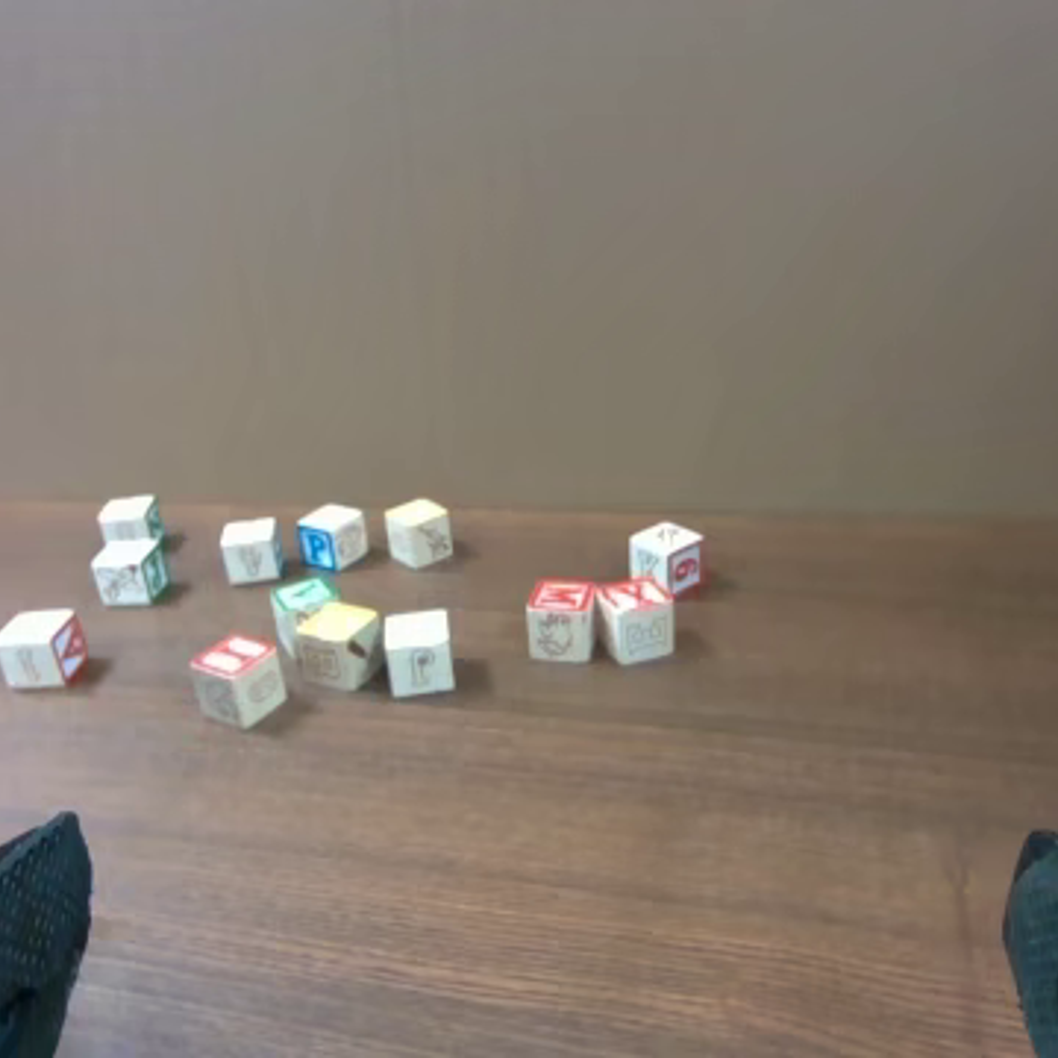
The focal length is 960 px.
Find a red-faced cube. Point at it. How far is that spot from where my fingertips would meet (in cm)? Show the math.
Where the fingertips would meet: at (547, 877), depth ≈ 9.5 cm
Red-faced cube: at (236, 665), depth ≈ 44.1 cm
Ahead = object depth - fingertip depth = 44.1 - 9.5 = 34.6 cm
Right of the fingertips ≈ -14.4 cm
Down from the fingertips ≈ 2.9 cm
Total distance = √(ahead² + right² + down²) = √(34.6² + (-14.4)² + 2.9²) = 37.6 cm
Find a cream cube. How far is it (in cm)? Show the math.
Position in the image: (39, 645)
Edges: (36, 613), (45, 686)
Size in pixels = √((45 - 36)² + (686 - 613)²) = 74 px
Physical size ≈ 3.8 cm
Distance from the camera = focal length × physical size / size in pixels = 960 × 3.8 / 74 = 49.3 cm
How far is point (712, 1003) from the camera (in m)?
0.29
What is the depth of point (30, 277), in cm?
66.2
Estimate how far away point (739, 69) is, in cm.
51.9
